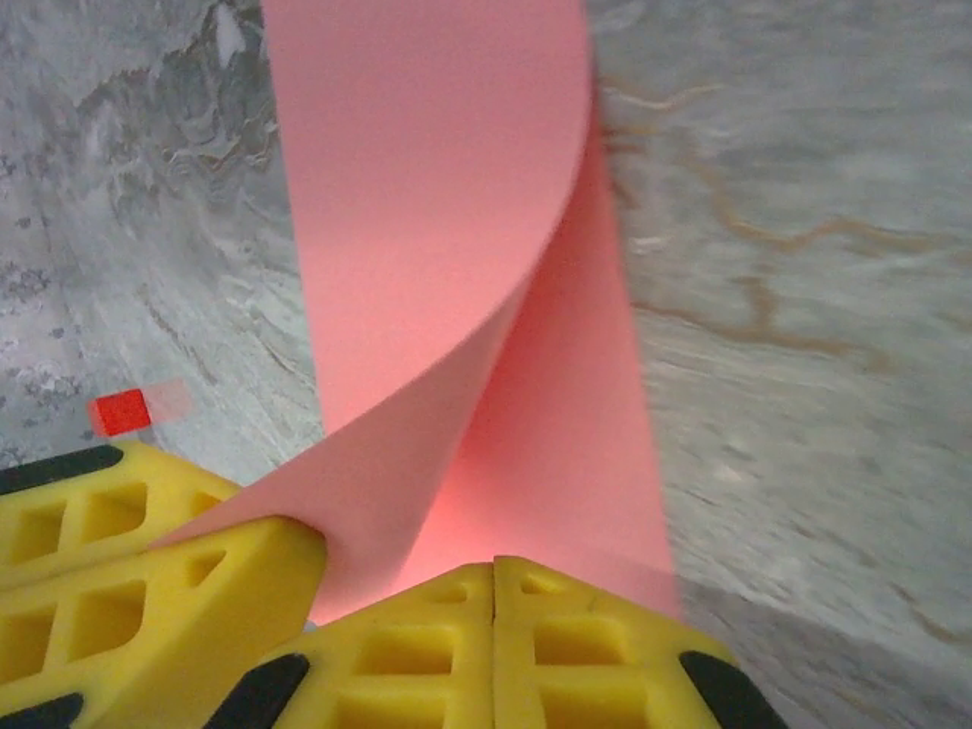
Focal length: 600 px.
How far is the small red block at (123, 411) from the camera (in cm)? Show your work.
Actual span: about 3.8 cm
Opposite edges: (92, 420), (146, 406)
Span in pixels = sqrt((146 - 92)^2 + (420 - 406)^2) = 56 px
Depth = focal length * actual span / span in pixels = 600 * 3.8 / 56 = 40.7 cm
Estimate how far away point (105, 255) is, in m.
0.414
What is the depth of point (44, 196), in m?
0.536
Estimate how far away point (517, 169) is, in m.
0.118
